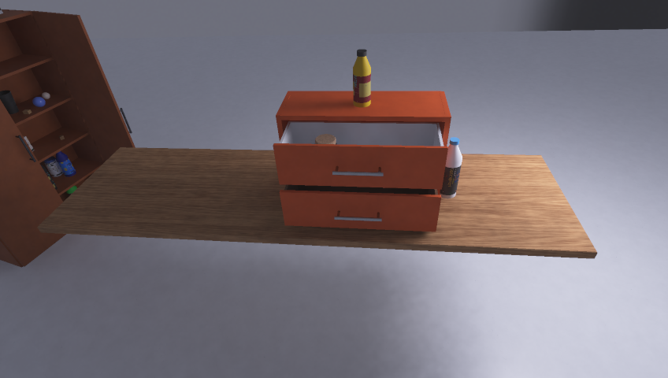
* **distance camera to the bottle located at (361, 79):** 1.16 m
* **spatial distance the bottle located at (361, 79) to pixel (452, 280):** 1.23 m
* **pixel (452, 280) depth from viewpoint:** 1.95 m
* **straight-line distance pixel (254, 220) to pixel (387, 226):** 0.45 m
